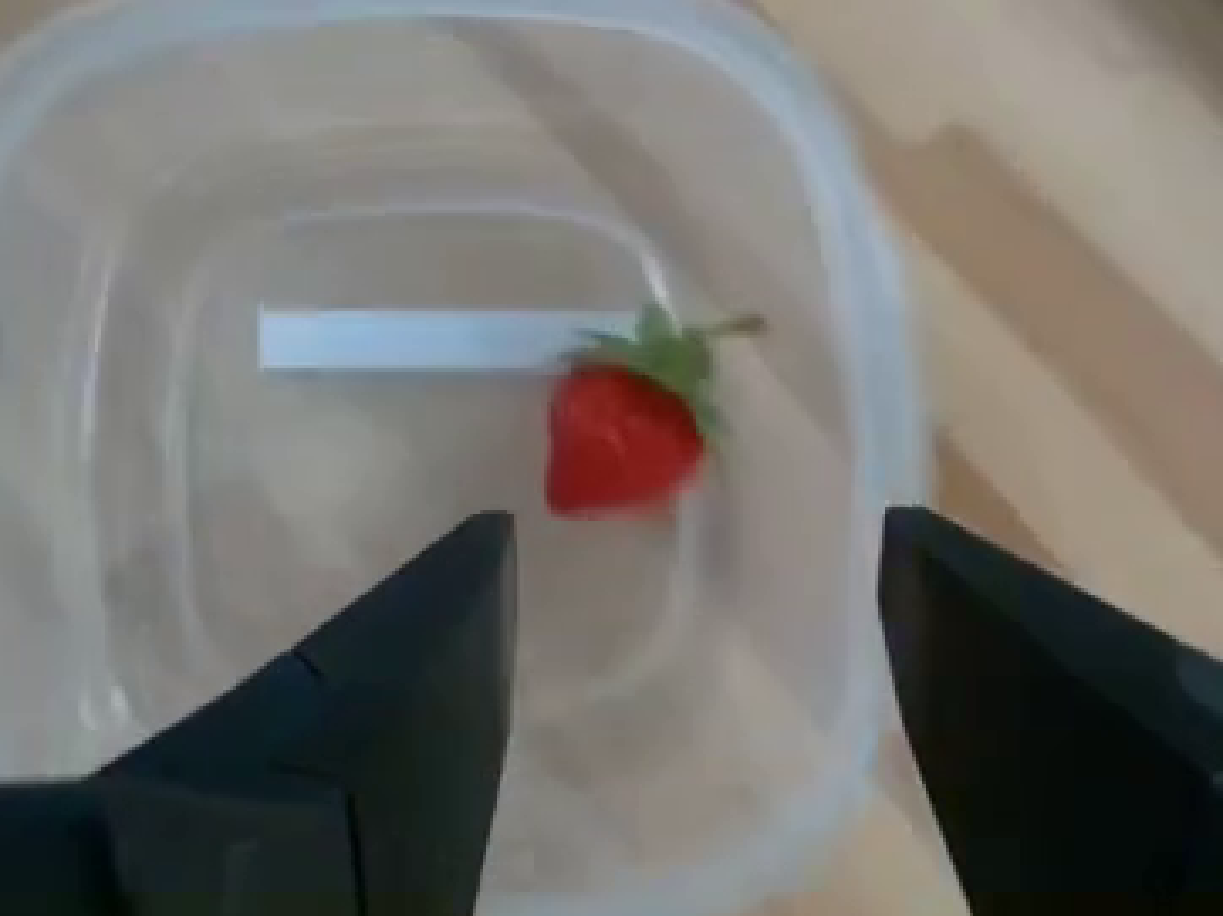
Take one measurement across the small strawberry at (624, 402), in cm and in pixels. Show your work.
Real size ≈ 2.9 cm
Endpoints: (565, 377), (708, 438)
Size in the image = √((708 - 565)² + (438 - 377)²) = 155 px
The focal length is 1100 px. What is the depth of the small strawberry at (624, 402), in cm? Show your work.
Depth = focal length · real size / size in the image = 1100 · 2.9 / 155 = 20.6 cm
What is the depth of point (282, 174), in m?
0.236
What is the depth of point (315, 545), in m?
0.225
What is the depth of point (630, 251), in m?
0.238
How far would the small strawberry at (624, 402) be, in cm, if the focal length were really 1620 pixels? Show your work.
Depth = focal length · real size / size in the image = 1620 · 2.9 / 155 = 30.3 cm
